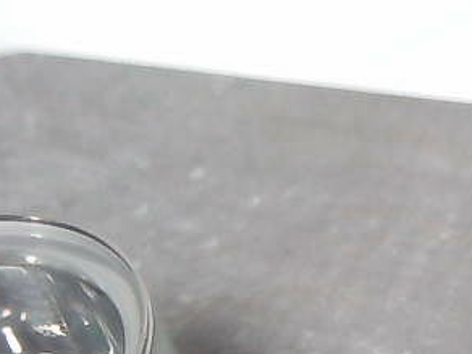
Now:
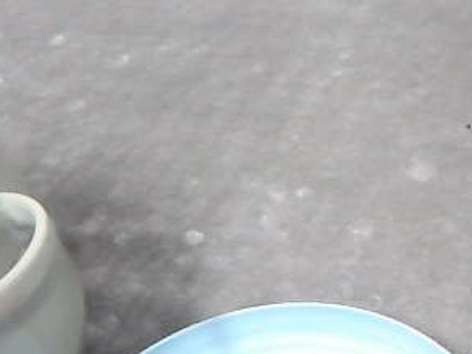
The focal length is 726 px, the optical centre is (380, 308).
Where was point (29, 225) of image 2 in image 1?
out of view
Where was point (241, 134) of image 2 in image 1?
[354, 290]
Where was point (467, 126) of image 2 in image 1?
out of view
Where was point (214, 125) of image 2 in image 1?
[330, 277]
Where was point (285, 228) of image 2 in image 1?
out of view
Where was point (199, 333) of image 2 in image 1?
out of view
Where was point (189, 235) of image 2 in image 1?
out of view
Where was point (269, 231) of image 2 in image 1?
out of view
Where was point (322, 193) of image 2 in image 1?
out of view
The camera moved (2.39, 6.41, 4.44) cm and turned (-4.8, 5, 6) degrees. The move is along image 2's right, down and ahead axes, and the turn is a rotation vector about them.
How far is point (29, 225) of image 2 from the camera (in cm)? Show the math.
Match in image 1: out of view, so can't triangulate
Depth ≈ 27.9 cm
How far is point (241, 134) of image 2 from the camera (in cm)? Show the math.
Match in image 1: (354, 290)
Lens distortion: small
With the camera's turn undone = (354, 290) rotated by (4.8, -5, -6) degrees = (285, 235)
Disparity in y = 235 − 134 = 101 px
Pixels from centre = 235 − 308 = -73 px
Depth = (focal length × move down − pixels from centre × move ahead) ÷ disparity = (726 × 6.41 − (-73) × 4.44) ÷ 101 = (4653.66 − (-324.12)) ÷ 101 = 4977.78 ÷ 101 = 49.3 cm
